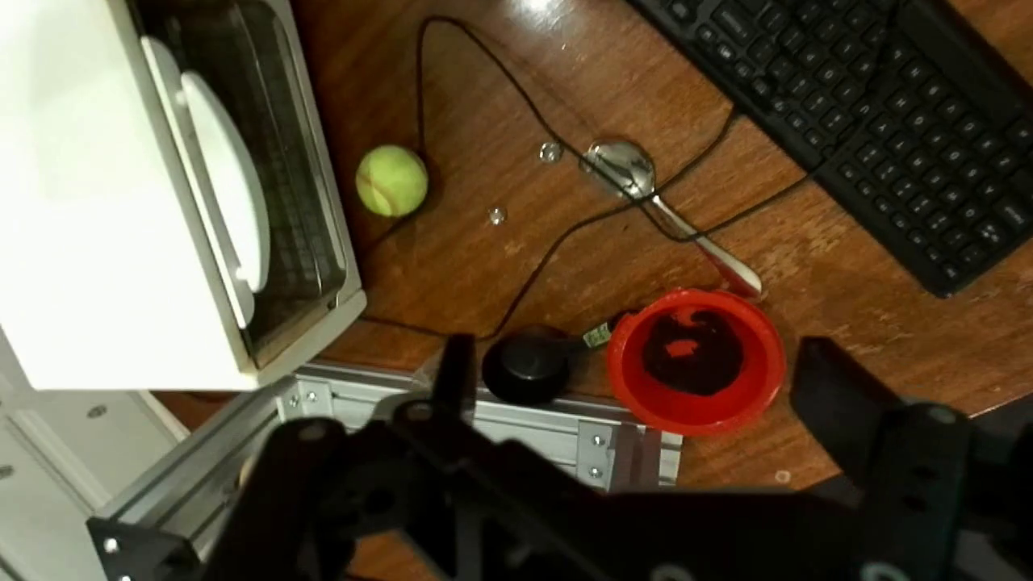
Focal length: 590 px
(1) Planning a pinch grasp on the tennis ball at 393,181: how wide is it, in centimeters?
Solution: 6.2
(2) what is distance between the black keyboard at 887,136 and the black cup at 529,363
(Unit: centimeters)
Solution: 36.5
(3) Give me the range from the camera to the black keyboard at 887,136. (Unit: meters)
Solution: 0.439
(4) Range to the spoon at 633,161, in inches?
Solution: 19.6
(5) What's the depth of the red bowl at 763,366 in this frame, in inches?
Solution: 20.2
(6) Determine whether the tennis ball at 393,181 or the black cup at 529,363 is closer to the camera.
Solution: tennis ball
